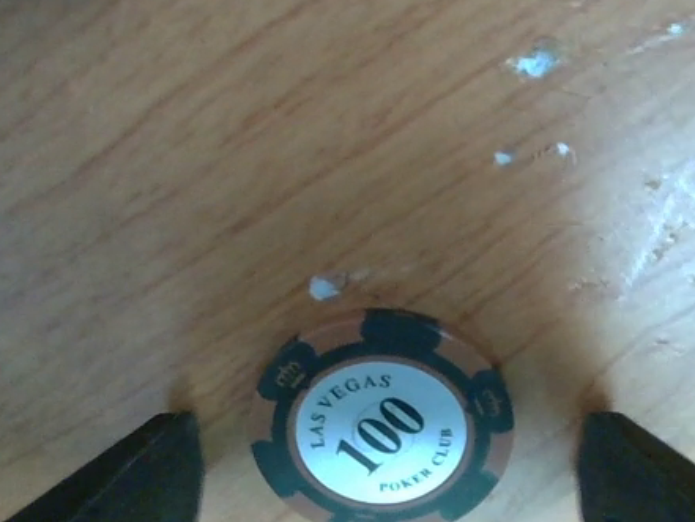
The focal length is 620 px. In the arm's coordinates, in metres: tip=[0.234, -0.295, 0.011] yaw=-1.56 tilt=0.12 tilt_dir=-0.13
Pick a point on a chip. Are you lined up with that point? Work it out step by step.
Chip: at (383, 421)
Where the gripper would land: (391, 450)
Gap right in the image ≈ -0.001 m
Gap up in the image ≈ 0.007 m
Image right, in the arm's axes = (cos(yaw), sin(yaw)) = (cos(-1.56), sin(-1.56)) = (0.011, -1.000)
Image up, in the arm's axes = (-sin(yaw), cos(yaw)) = (1.000, 0.011)
Move = gap right × image right + gap up × image up = -0.001 × (0.011, -1.000) + 0.007 × (1.000, 0.011) = (0.007, 0.001) m
Goal = tip + move = (0.234, -0.295) + (0.007, 0.001) = (0.241, -0.294) m
Distance to move = √(0.007² + 0.001²) = 0.007 m
Lined up (within 0.02 m)? 0.007 < 0.02, so yes
